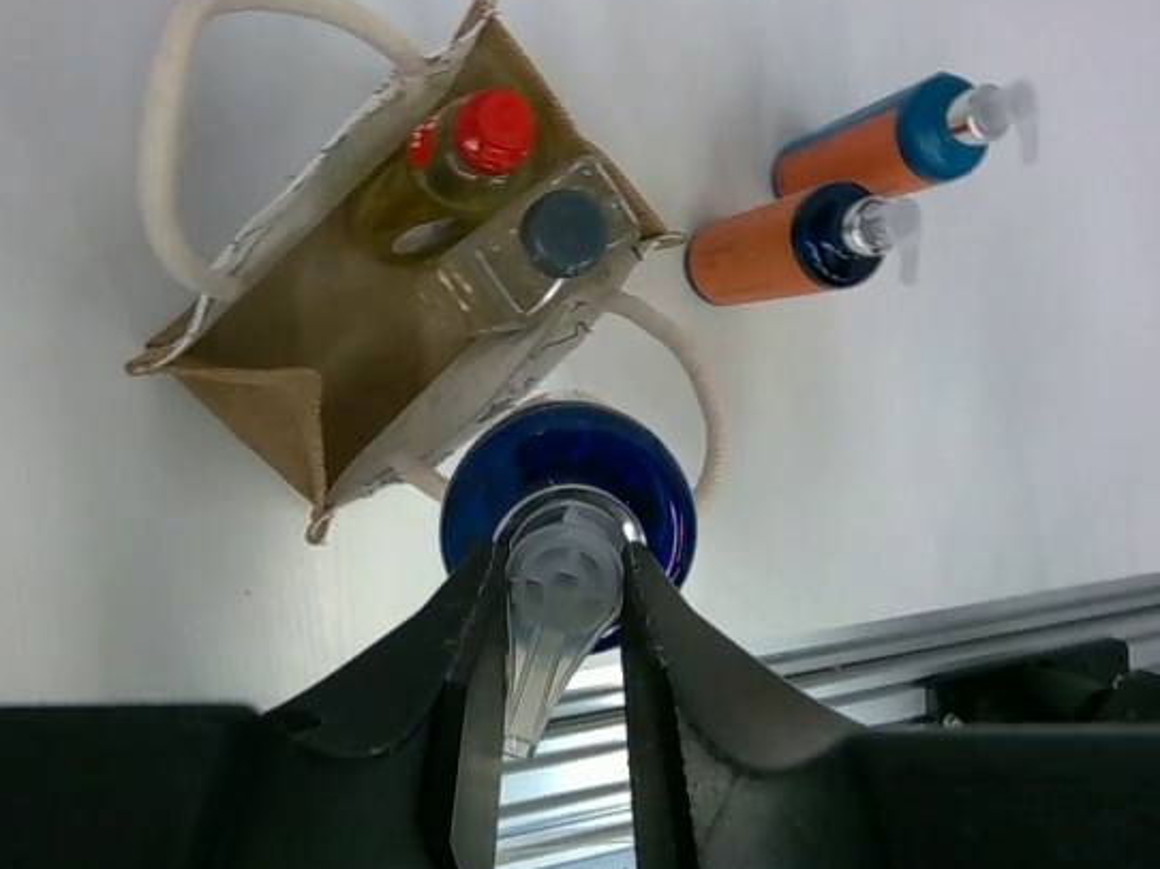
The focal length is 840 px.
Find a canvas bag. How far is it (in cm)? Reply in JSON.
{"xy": [302, 343], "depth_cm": 48.2}
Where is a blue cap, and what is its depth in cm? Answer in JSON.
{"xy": [566, 236], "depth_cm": 34.2}
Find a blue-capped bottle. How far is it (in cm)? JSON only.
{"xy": [925, 133], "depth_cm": 43.7}
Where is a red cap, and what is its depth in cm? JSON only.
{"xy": [493, 133], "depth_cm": 30.4}
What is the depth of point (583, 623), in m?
0.142
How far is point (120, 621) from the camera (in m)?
0.468
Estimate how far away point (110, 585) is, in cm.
46.5
